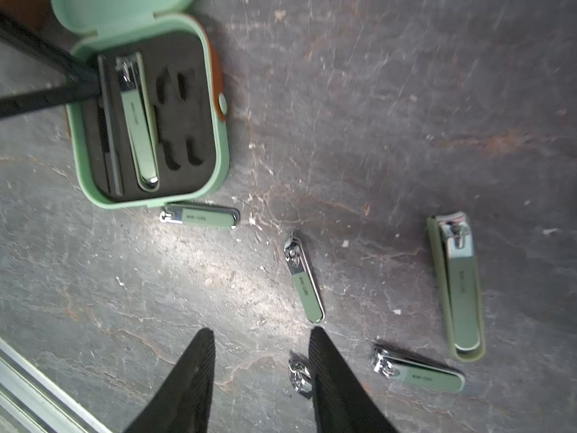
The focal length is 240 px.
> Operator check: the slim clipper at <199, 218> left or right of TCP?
Left.
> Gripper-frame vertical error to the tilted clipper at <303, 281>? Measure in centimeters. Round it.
Down: 3 cm.
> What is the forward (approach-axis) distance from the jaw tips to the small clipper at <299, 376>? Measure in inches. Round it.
2 in.
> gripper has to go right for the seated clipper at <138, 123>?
No.
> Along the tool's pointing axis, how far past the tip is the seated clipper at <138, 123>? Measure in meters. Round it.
0.12 m.
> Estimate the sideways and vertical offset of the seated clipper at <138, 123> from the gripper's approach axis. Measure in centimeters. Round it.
Left: 9 cm, up: 6 cm.
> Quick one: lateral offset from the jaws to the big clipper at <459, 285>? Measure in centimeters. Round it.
Right: 12 cm.
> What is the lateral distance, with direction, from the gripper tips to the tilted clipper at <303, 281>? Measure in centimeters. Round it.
Right: 3 cm.
